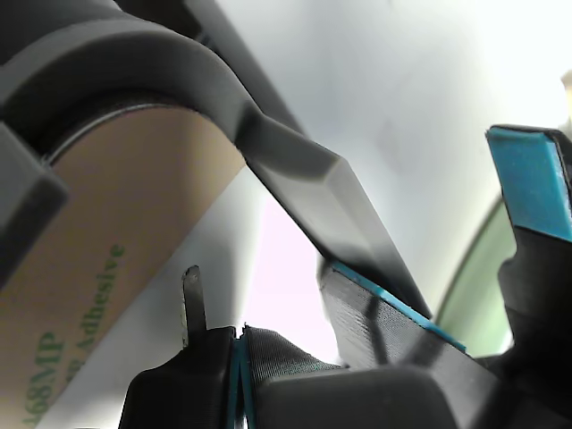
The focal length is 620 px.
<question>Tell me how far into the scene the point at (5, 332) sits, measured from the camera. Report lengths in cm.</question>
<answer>8.8</answer>
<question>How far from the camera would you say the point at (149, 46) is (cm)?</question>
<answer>9.3</answer>
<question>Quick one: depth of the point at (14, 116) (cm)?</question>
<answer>8.1</answer>
